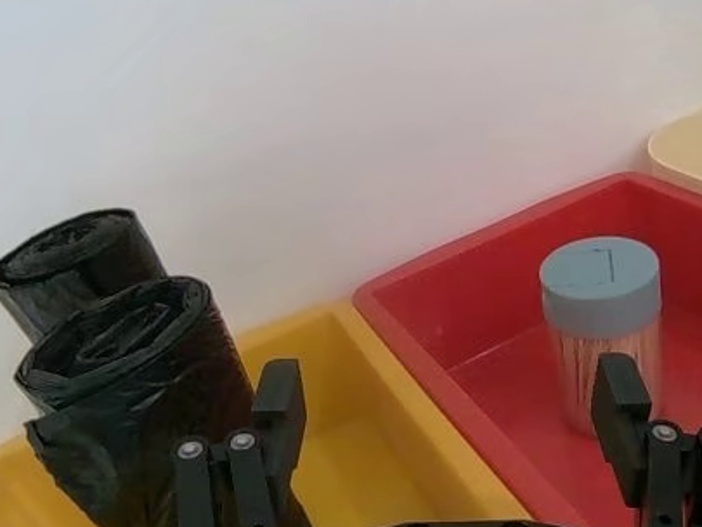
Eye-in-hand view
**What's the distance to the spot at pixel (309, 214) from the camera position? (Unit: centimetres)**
about 34.7 centimetres

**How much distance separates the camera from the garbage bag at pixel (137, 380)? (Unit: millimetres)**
about 160 millimetres

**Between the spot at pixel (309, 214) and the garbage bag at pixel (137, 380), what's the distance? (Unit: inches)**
about 7.7 inches

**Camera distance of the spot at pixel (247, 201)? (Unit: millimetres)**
about 334 millimetres

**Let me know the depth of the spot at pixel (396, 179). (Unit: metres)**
about 0.360 metres

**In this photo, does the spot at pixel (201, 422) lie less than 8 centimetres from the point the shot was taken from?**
no

